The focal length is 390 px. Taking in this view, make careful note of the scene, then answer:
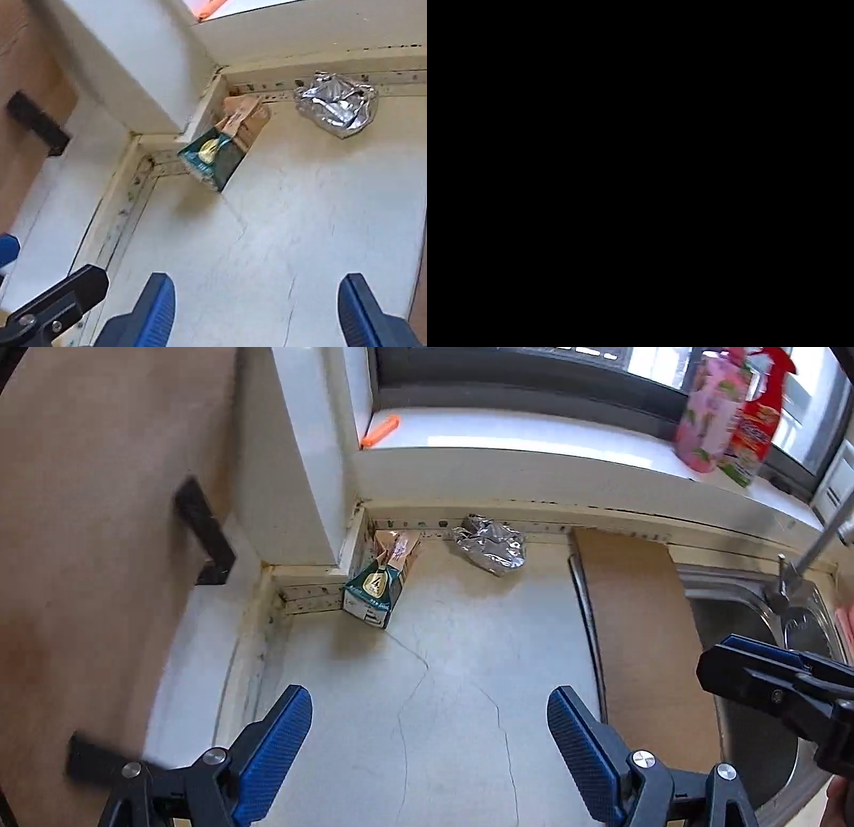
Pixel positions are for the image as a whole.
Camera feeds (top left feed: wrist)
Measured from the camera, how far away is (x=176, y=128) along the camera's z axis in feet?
1.438

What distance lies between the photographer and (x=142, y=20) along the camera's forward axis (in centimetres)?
37.8

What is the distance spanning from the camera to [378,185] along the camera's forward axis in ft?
1.061

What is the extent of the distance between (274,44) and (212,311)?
0.287m

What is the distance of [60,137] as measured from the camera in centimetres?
35.4

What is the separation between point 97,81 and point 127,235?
0.182m

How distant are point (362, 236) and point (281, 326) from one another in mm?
102

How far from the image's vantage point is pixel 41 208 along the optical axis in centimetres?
39.2

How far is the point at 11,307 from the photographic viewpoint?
0.360 metres

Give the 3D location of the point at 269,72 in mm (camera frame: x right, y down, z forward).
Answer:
(63, -117, 434)

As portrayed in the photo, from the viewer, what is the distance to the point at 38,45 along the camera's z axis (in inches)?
12.67

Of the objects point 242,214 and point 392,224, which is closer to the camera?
point 392,224

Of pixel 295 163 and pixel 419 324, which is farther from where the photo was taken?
pixel 295 163

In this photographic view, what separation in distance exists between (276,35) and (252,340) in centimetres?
30.8

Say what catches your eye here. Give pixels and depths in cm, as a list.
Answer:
- carton (223, 143): 40.4 cm
- foil (336, 103): 35.7 cm

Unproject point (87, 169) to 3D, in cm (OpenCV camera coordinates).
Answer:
(-14.8, -0.5, 44.2)

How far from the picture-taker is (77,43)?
1.156 ft

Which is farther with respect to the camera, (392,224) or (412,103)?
(412,103)
